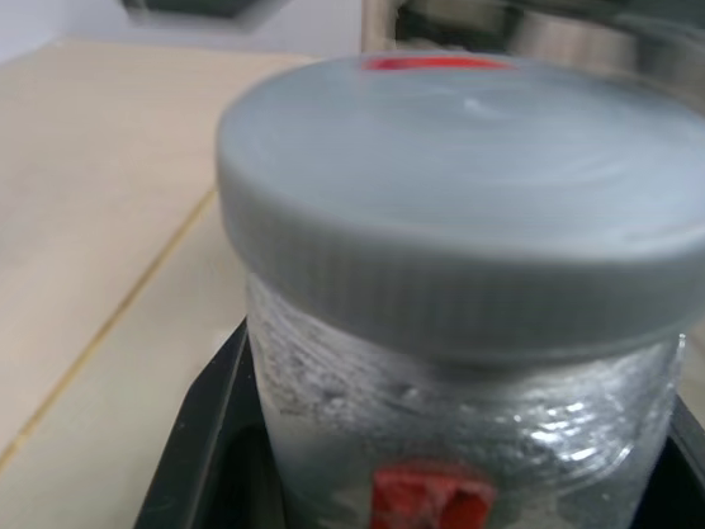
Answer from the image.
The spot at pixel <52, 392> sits 25.7 cm from the camera.
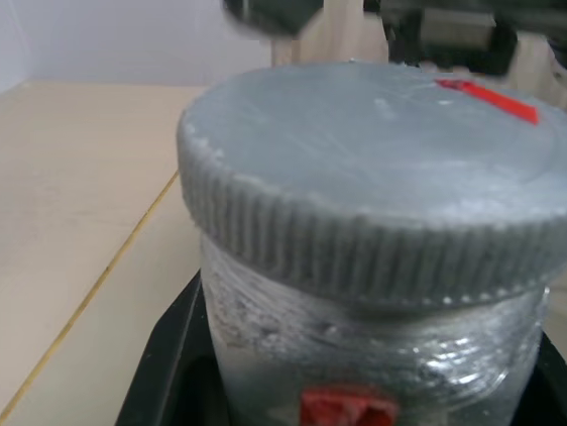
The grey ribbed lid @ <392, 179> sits 5.4 cm from the camera.
